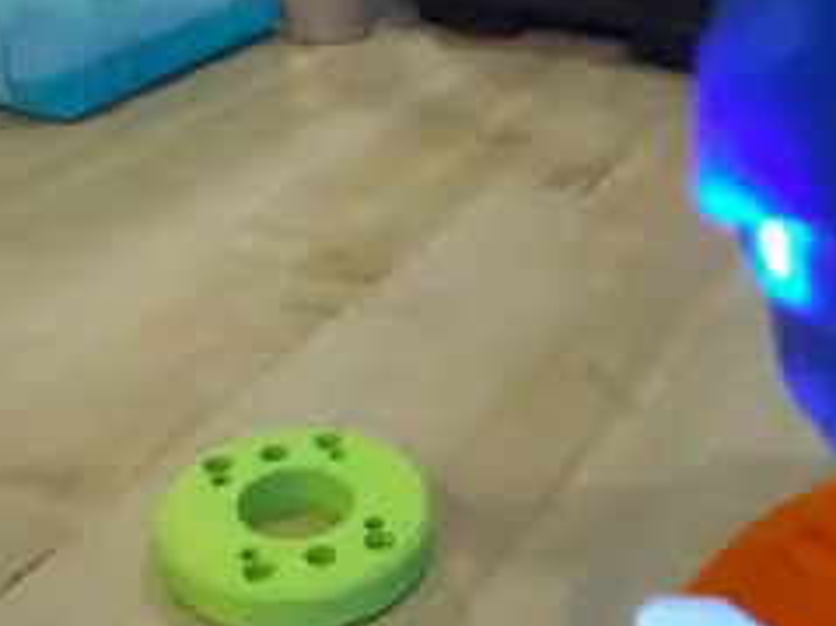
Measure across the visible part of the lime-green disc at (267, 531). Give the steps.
True span ≈ 8.6 cm
Edges: (155, 531), (428, 531)
Span in the image = 428 − 155 = 273 px
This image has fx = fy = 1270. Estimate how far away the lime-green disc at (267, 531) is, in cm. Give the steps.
Depth = focal length × true span ÷ span in the image = 1270 × 8.6 ÷ 273 = 40.0 cm
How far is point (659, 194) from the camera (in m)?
0.674
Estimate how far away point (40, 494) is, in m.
0.445
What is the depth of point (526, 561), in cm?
42.8
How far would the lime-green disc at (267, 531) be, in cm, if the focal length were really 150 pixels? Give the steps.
Depth = focal length × true span ÷ span in the image = 150 × 8.6 ÷ 273 = 4.7 cm
